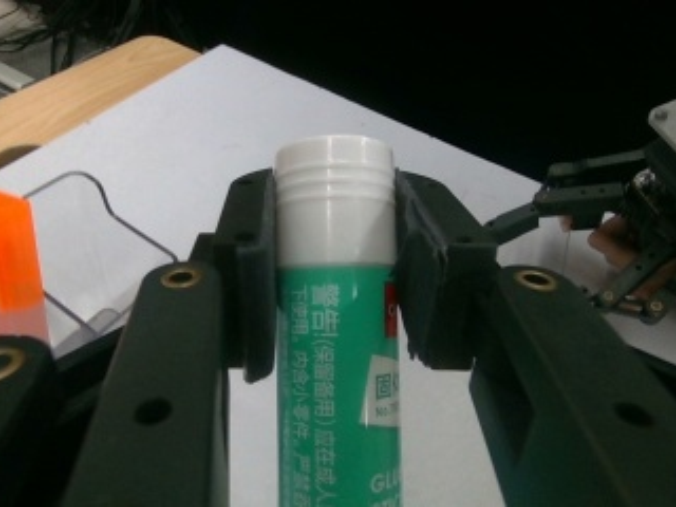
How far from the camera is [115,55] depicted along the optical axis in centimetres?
47.0

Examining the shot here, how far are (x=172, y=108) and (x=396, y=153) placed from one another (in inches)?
8.17

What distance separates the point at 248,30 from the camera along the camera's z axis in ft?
4.098

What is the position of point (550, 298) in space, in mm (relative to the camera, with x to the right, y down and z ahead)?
(32, 7, 71)

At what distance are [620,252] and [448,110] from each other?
85.6 cm

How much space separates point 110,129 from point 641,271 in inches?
15.13

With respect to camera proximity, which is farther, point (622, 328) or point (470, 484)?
point (622, 328)

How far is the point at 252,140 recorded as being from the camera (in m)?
0.395

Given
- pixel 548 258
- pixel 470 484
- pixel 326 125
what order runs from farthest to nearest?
1. pixel 326 125
2. pixel 548 258
3. pixel 470 484

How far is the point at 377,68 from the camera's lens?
3.742 feet

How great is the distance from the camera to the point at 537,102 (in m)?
1.023

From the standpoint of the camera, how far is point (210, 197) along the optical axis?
336 millimetres

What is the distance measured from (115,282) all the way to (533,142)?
1.051 metres

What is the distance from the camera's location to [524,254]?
1.240ft

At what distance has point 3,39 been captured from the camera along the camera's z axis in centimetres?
149.6

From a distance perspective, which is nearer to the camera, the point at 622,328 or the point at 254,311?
the point at 254,311

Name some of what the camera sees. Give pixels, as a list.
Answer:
- glue stick [341, 349]
- clear plastic tray [91, 243]

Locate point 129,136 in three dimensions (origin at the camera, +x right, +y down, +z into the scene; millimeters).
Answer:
(-170, -96, 361)
